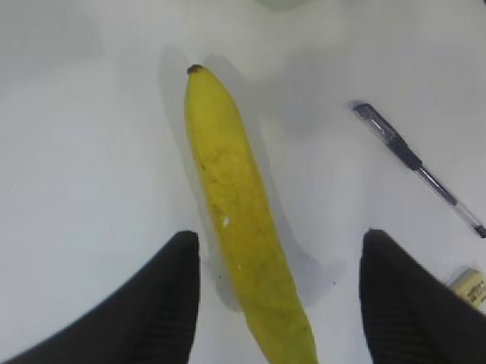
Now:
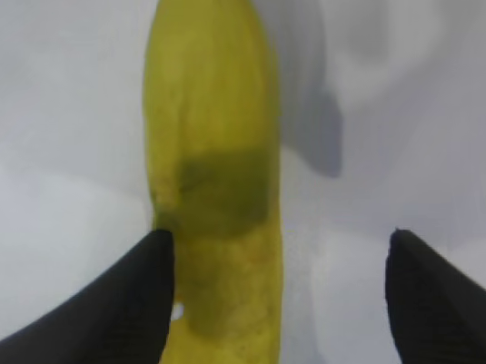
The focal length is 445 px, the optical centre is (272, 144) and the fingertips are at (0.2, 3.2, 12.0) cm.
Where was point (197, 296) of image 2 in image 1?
[233, 209]
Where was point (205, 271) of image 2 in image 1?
[233, 195]
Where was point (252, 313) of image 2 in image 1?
[258, 210]
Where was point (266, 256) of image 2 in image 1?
[257, 182]
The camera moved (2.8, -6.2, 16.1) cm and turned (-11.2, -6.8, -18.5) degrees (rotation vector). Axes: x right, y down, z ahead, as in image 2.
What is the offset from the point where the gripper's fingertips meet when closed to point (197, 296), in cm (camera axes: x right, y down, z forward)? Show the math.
Match in image 1: (233, 209)
Lens distortion: small
With the camera's turn undone = (233, 209) rotated by (11.2, 6.8, 18.5) degrees = (281, 116)
Disparity in y = 116 − 296 = -180 px
Pixels from centre = 116 − 144 = -28 px
Depth = (focal length × move down − pixels from centre × move ahead) / disparity = (445 × (-6.2) − (-28) × 16.1) / (-180) = (-2759 − (-450.8)) / (-180) = -2308.2 / (-180) = 12.8 cm
Right of the camera = (x − centre x) × depth / focal length = (197 − 272) × 12.8 / 445 = -2.2 cm
Down from the camera = (y − centre y) × depth / focal length = (296 − 144) × 12.8 / 445 = 4.4 cm
Offset = (right, down, depth) − fingertips = (-2.2, 4.4, 12.8) − (0.2, 3.2, 12.0) = (-2.4, 1.2, 0.8) cm
Would the fingertips close on that exact spot? maybe
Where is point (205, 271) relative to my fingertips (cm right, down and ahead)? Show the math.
Match in image 1: (233, 195)
Lens distortion: small
With the camera's turn undone = (233, 195) rotated by (11.2, 6.8, 18.5) degrees = (285, 103)
Disparity in y = 103 − 271 = -168 px
Pixels from centre = 103 − 144 = -41 px
Depth = (focal length × move down − pixels from centre × move ahead) / disparity = (445 × (-6.2) − (-41) × 16.1) / (-168) = (-2759 − (-660.1)) / (-168) = -2098.9 / (-168) = 12.5 cm
Right of the camera = (x − centre x) × depth / focal length = (205 − 272) × 12.5 / 445 = -1.9 cm
Down from the camera = (y − centre y) × depth / focal length = (271 − 144) × 12.5 / 445 = 3.6 cm
Offset = (right, down, depth) − fingertips = (-1.9, 3.6, 12.5) − (0.2, 3.2, 12.0) = (-2.1, 0.4, 0.5) cm
Would the fingertips close on that exact spot? maybe
